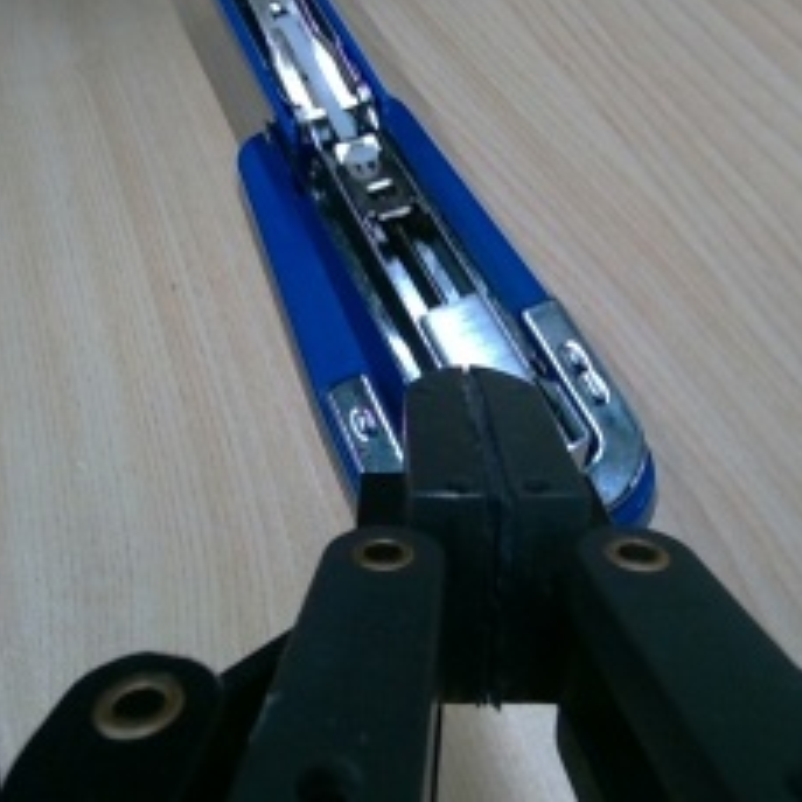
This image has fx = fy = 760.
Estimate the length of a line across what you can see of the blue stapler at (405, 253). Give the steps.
Actual size ≈ 5.4 cm
Edge pixels: (292, 332), (477, 205)
Apparent size = √((477 − 292)² + (332 − 205)²) = 224 px
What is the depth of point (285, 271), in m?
0.179
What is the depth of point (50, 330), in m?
0.187
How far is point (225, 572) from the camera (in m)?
0.153
